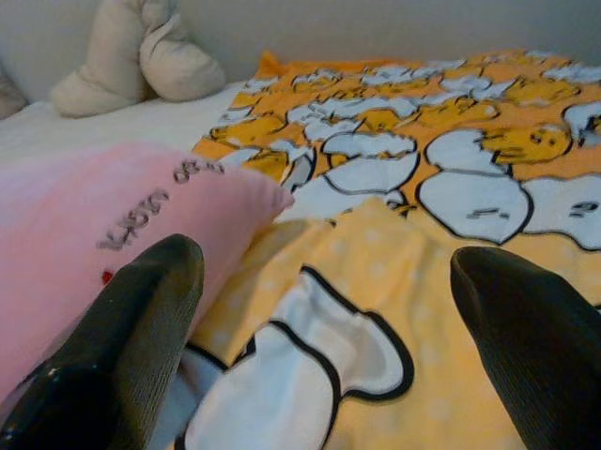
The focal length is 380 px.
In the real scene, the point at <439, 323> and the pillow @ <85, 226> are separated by 21.1 cm, point to point.
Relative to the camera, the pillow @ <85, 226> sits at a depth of 22.1 cm.
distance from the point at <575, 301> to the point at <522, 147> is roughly 50.3 cm
